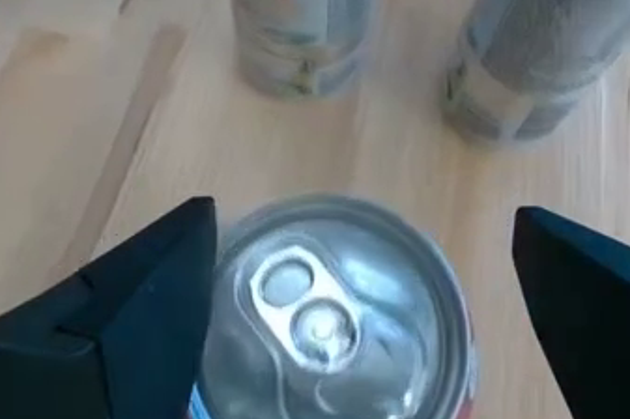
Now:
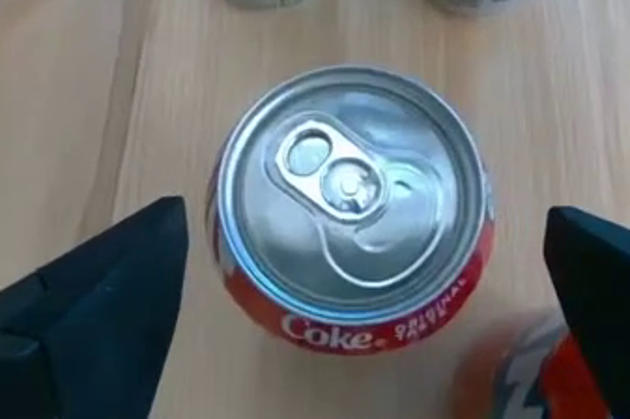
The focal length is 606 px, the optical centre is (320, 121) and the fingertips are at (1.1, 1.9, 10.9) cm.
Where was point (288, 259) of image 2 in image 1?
[237, 399]
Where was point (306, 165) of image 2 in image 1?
[281, 296]
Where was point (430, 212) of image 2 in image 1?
[403, 381]
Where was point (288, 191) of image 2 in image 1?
[255, 321]
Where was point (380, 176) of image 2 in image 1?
[357, 328]
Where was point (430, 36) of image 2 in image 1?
[445, 158]
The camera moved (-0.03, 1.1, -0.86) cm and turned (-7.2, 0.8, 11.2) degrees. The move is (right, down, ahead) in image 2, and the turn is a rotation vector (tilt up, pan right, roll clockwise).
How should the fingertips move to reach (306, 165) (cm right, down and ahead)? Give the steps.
In image 1: (281, 296)
Lens distortion: small
Without the rotation = (281, 296) rotated by (7.2, -0.8, -11.2) degrees = (300, 221)
Shift in y = 221 - 165 = 56 px
Pixels from centre = 221 - 121 = 100 px
Depth = (focal length × move down - pixels from centre × move ahead) / shift = (606 × 1.1 - 100 × (-0.86)) / 56 = (666.6 - (-86)) / 56 = 752.6 / 56 = 13.4 cm
Right of the camera = (x - centre x) × depth / focal length = (306 - 320) × 13.4 / 606 = -0.3 cm
Down from the camera = (y - centre y) × depth / focal length = (165 - 121) × 13.4 / 606 = 1.0 cm
Offset = (right, down, depth) - fingertips = (-0.3, 1.0, 13.4) - (1.1, 1.9, 10.9) = (-1.4, -0.9, 2.5) cm
Between the fingers? no
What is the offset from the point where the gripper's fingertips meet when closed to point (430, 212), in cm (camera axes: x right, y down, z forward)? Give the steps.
In image 1: (403, 381)
Lens distortion: small
Without the rotation = (403, 381) rotated by (7.2, -0.8, -11.2) degrees = (431, 276)
Shift in y = 276 - 212 = 64 px
Pixels from centre = 276 - 121 = 155 px
Depth = (focal length × move down - pixels from centre × move ahead) / shift = (606 × 1.1 - 155 × (-0.86)) / 64 = (666.6 - (-133.3)) / 64 = 799.9 / 64 = 12.5 cm
Right of the camera = (x - centre x) × depth / focal length = (430 - 320) × 12.5 / 606 = 2.3 cm
Down from the camera = (y - centre y) × depth / focal length = (212 - 121) × 12.5 / 606 = 1.9 cm
Offset = (right, down, depth) - fingertips = (2.3, 1.9, 12.5) - (1.1, 1.9, 10.9) = (1.2, 0.0, 1.6) cm
Between the fingers? maybe
